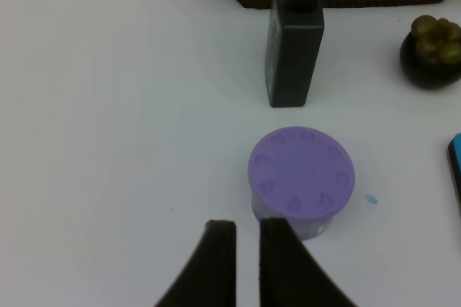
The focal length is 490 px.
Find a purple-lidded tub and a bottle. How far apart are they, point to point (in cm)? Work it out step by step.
Purple-lidded tub: pixel (301, 173), depth ≈ 35.0 cm
Bottle: pixel (296, 31), depth ≈ 36.9 cm
Difference in the image plane ≈ 10.4 cm
Depth difference = 36.9 - 35.0 = 1.9 cm
Straight-line distance = √(difference in the image plane² + depth difference²) = √(10.4² + 1.9²) = 10.6 cm
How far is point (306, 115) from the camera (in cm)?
44.6
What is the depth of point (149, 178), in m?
0.404
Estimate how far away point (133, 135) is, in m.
0.428
